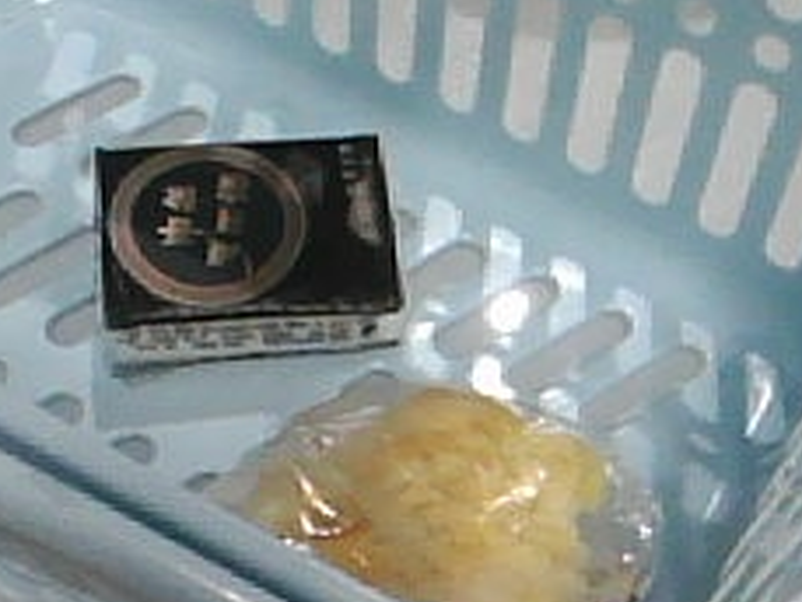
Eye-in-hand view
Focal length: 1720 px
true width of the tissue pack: 7.4 cm
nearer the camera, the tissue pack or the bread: The bread
